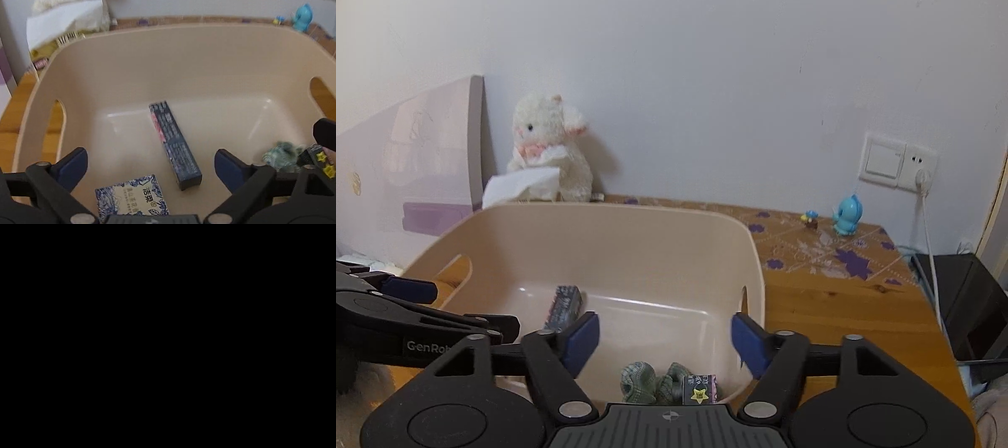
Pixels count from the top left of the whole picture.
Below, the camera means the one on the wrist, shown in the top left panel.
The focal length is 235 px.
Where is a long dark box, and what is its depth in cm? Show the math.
Location: (175, 145)
Opposite edges: (164, 148), (185, 140)
Size in pixels = √((185 − 164)² + (148 − 140)²) = 22 px
Actual size ≈ 2.4 cm
Depth = focal length × actual size / size in pixels = 235 × 2.4 / 22 = 25.6 cm
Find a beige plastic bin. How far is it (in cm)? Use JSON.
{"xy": [183, 54], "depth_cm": 26.7}
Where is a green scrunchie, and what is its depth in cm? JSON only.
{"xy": [282, 156], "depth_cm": 22.2}
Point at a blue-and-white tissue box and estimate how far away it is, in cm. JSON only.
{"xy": [133, 197], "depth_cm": 20.4}
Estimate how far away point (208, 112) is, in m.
0.305
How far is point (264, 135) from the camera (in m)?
0.275
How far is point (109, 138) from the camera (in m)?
0.283
